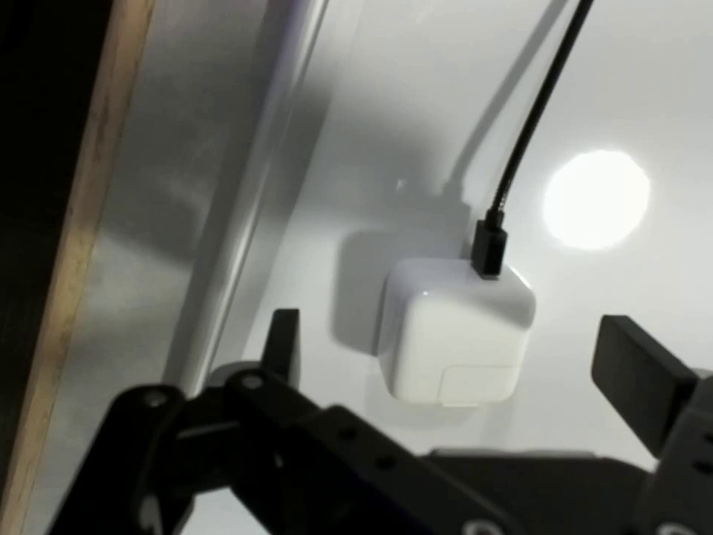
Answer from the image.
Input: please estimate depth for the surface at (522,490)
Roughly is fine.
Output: 9 cm
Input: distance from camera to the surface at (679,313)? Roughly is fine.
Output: 21 cm
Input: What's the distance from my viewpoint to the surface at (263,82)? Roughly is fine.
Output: 17 cm
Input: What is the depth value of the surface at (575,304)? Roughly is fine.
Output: 21 cm
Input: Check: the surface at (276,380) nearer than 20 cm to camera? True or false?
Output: true
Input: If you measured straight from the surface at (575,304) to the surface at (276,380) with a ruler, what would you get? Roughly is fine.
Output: 13 cm
